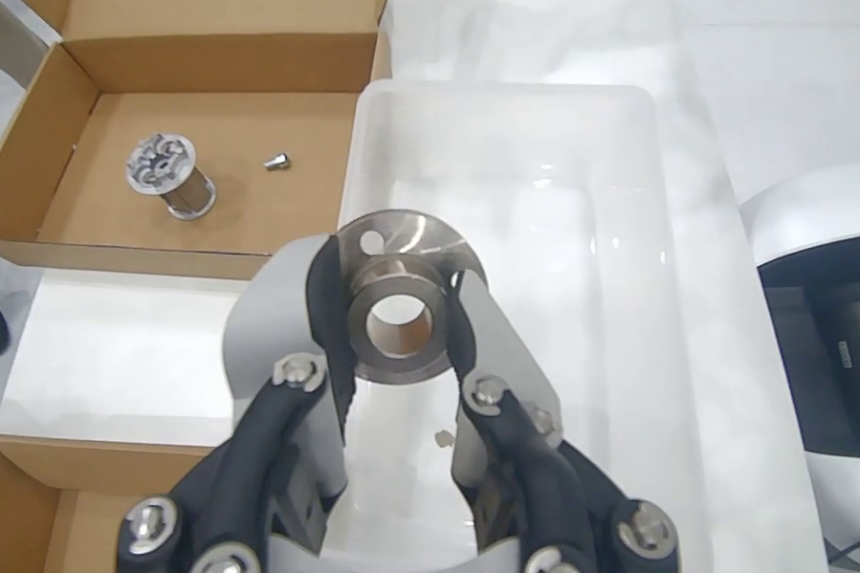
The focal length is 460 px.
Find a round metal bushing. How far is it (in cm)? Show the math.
Pixel: (393, 252)
Endpoints: (405, 211), (425, 379)
Apparent size = √((425 − 405)² + (379 − 211)²) = 169 px
Physical size ≈ 5.1 cm
Depth = focal length × physical size ÷ apparent size = 460 × 5.1 ÷ 169 = 13.9 cm
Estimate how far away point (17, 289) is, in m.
1.130
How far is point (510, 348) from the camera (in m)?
0.103
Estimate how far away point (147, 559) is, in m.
0.068
